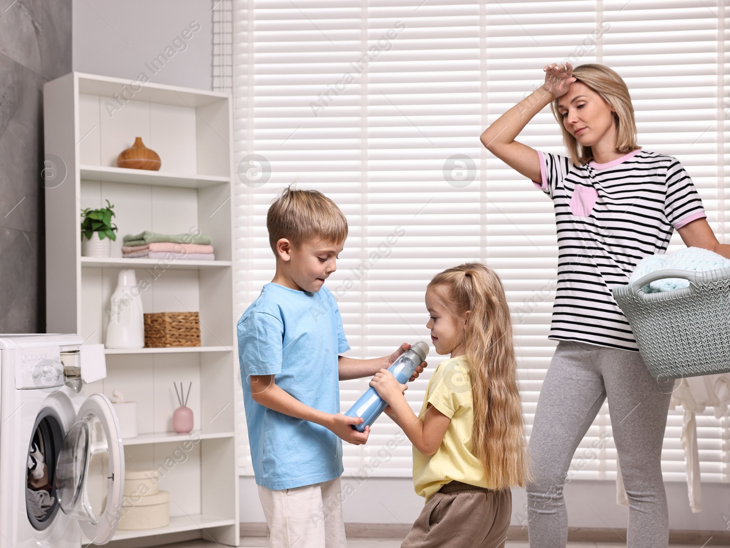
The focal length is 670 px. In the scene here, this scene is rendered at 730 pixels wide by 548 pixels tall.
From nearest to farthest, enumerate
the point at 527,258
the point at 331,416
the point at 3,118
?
the point at 331,416, the point at 3,118, the point at 527,258

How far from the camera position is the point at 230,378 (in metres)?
2.75

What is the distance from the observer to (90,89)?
2.65 metres

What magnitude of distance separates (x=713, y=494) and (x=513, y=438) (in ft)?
5.86

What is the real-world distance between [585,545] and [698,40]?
2113 mm

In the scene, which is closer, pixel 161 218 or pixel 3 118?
pixel 3 118

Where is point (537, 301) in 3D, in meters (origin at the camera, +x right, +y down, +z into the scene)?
(0.72, 0.11, 2.81)

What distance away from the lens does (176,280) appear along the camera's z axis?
289 centimetres

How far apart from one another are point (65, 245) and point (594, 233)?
187 cm

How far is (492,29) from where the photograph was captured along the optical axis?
9.52 feet

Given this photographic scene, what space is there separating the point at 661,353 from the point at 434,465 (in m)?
0.51

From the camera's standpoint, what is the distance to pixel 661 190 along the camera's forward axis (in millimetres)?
1555

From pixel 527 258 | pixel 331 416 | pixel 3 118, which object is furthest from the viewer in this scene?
pixel 527 258

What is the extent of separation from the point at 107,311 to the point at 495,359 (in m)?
1.87

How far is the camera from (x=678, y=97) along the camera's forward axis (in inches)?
110

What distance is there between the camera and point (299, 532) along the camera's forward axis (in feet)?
4.33

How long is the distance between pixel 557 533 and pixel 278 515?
2.18 ft

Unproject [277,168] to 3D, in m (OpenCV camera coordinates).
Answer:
(-0.38, -0.46, 2.90)

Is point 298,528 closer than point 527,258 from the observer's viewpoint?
Yes

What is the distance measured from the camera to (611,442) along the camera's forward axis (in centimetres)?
274

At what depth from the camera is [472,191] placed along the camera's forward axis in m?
2.85

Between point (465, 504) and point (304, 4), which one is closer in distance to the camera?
point (465, 504)

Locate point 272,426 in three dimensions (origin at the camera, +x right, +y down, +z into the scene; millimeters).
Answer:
(-184, 304, 1331)
